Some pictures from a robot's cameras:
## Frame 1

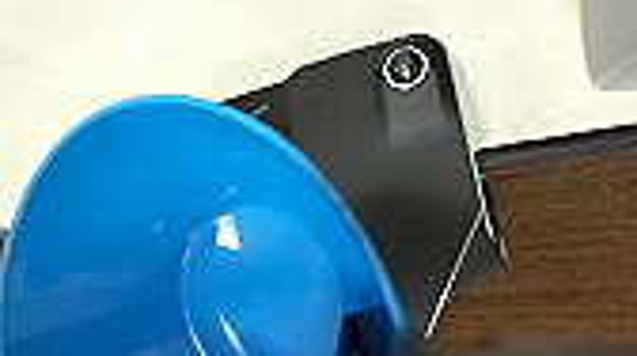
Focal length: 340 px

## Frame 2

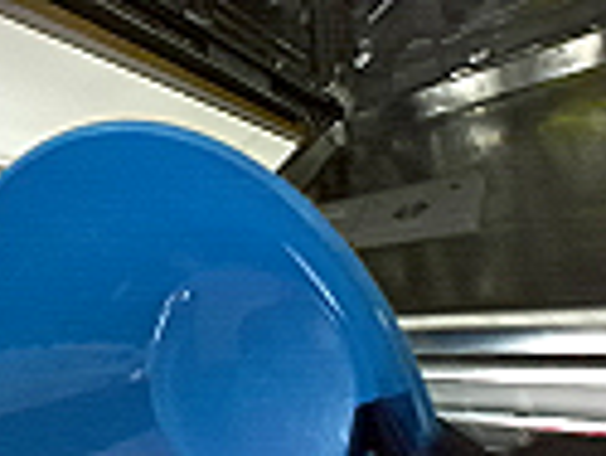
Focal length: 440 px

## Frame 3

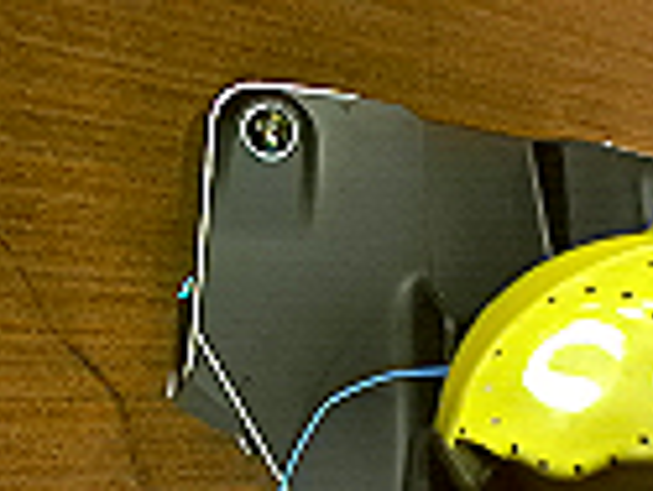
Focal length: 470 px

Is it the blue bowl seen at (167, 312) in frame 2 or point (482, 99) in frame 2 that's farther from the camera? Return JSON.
{"result": "point (482, 99) in frame 2"}

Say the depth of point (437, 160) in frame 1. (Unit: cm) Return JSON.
{"result_cm": 42.1}

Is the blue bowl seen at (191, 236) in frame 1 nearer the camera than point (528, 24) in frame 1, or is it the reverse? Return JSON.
{"result": "blue bowl seen at (191, 236) in frame 1"}

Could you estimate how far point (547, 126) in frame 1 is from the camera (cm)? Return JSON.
{"result_cm": 59.7}

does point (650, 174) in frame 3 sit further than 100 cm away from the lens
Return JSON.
{"result": false}

